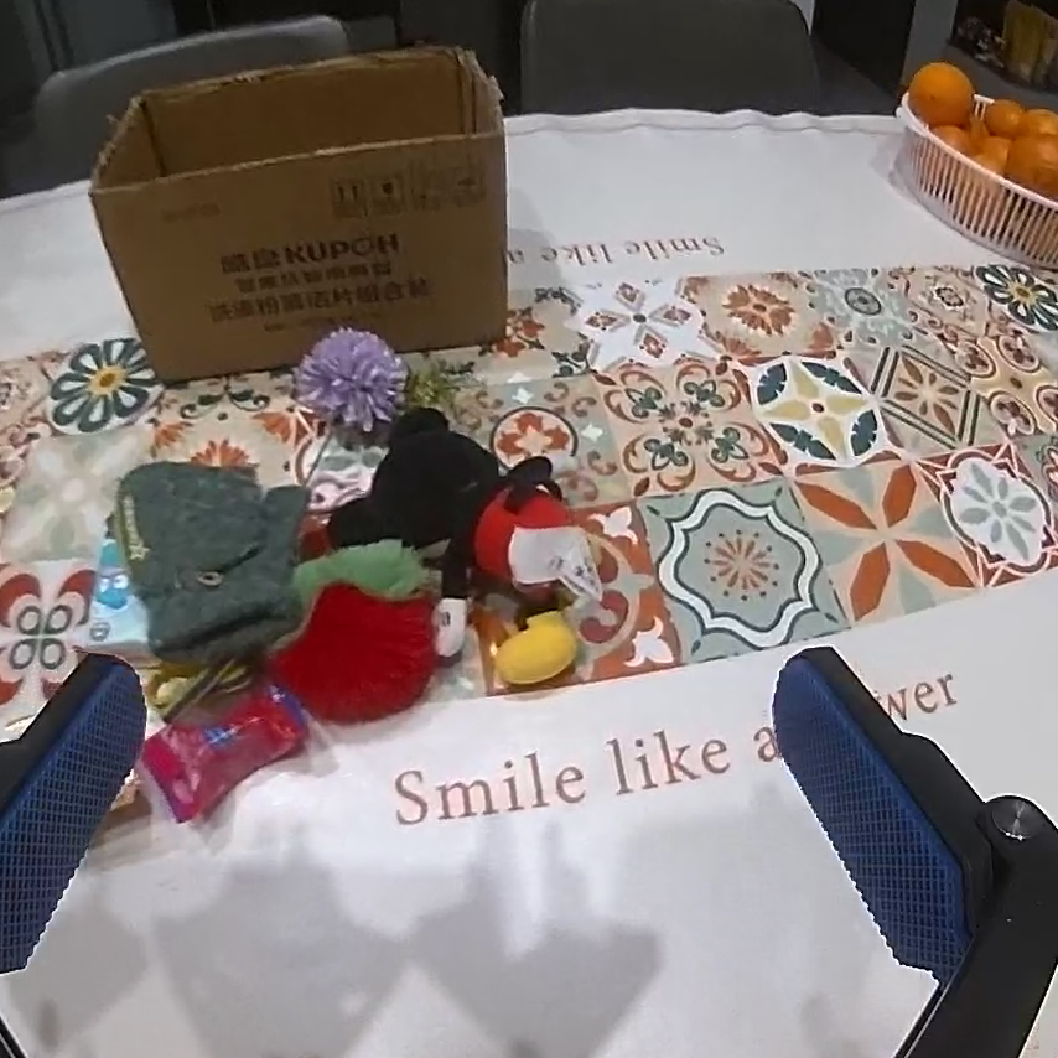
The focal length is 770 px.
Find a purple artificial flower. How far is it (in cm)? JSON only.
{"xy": [349, 379], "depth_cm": 40.2}
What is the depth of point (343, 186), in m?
0.388
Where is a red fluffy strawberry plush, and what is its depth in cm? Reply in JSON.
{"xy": [352, 655], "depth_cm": 30.4}
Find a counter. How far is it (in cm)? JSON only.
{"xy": [693, 1009], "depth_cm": 22.7}
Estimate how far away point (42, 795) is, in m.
0.079
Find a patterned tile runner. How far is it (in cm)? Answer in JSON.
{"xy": [878, 525], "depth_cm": 37.6}
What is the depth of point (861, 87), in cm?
259.9
